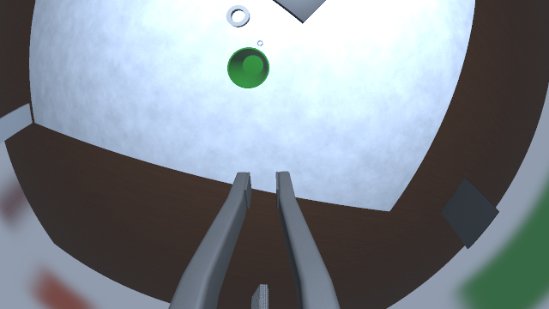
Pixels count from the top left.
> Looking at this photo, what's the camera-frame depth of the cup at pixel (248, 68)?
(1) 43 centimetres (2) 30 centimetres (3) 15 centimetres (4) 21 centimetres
1
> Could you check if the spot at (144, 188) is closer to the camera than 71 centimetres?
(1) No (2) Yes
1
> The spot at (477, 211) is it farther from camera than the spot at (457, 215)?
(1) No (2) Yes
1
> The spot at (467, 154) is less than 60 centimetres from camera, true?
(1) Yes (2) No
2
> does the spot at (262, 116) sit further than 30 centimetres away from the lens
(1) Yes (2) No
1
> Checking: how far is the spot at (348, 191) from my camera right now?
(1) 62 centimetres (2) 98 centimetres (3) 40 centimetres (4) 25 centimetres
1
